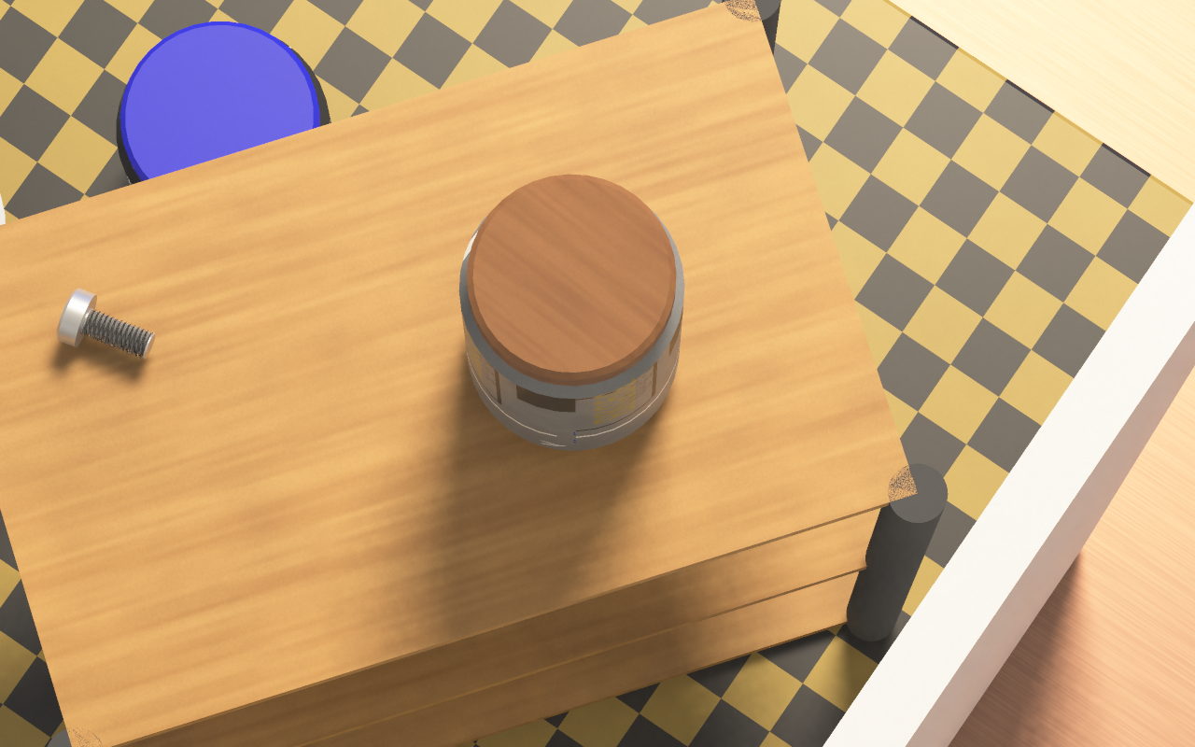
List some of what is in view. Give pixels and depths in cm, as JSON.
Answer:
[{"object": "jar", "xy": [572, 312], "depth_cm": 168.9}]

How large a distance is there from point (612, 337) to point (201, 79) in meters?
0.392

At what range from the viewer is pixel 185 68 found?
203.5 centimetres

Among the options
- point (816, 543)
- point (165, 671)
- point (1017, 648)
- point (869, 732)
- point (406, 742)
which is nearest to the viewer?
point (869, 732)

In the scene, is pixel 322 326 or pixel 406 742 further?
pixel 406 742

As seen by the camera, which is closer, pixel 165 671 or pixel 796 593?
pixel 165 671

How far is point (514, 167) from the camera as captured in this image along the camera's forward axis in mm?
1828

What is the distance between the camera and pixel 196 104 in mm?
2033

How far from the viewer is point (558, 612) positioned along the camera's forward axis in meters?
1.954

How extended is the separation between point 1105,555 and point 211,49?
1.086m

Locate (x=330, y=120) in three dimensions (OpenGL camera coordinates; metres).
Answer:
(-0.102, 0.096, -2.054)

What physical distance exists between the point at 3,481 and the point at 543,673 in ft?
1.161

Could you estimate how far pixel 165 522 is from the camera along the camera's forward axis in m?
1.806

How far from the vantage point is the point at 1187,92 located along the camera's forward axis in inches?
120.29

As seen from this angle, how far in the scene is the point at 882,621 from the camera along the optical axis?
6.742 feet

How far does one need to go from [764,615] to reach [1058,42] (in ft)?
3.325

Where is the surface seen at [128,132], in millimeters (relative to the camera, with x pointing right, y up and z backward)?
(-177, 91, -2031)

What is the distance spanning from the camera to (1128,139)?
3.051 m
